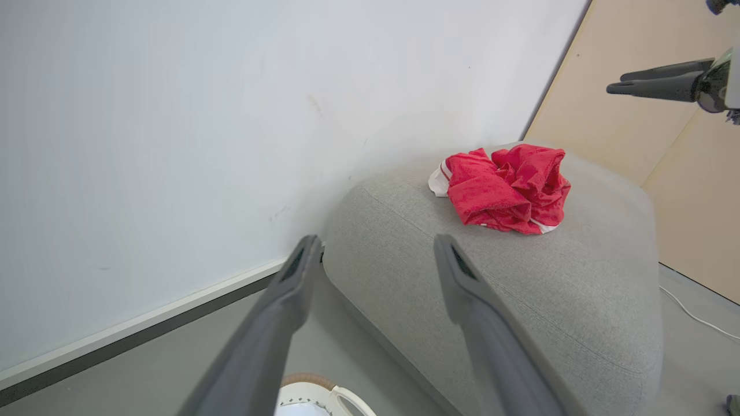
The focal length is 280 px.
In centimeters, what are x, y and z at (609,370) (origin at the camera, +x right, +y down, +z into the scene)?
(29.2, 18.5, 33.1)

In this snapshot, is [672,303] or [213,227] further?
[672,303]

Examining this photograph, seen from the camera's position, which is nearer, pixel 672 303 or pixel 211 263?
pixel 211 263

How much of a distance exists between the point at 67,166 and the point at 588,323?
2.229 feet

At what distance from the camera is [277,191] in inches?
22.71

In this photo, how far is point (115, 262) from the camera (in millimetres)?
419

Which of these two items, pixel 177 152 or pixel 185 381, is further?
pixel 185 381

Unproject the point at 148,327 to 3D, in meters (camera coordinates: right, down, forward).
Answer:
(-0.416, 0.204, 0.516)

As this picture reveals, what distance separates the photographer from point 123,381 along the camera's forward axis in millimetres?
462

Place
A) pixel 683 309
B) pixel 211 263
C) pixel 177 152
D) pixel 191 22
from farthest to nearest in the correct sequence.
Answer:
pixel 683 309, pixel 211 263, pixel 177 152, pixel 191 22

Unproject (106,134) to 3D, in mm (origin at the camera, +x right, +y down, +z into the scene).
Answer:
(-326, -105, 336)

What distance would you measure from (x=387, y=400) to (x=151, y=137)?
59.7 cm

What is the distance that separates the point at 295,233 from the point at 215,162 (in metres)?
0.27

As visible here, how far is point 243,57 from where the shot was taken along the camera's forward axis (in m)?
0.40

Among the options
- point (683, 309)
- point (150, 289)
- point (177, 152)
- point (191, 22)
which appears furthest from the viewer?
point (683, 309)

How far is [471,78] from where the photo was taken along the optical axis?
876 millimetres

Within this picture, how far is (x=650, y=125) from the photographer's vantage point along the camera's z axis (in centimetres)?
121.3

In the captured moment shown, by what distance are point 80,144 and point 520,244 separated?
60.9 cm

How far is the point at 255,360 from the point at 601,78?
180.1cm

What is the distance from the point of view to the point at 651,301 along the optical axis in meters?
0.41

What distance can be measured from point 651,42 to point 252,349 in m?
1.81

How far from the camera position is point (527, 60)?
1.12 metres

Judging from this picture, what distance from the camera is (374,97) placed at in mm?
633
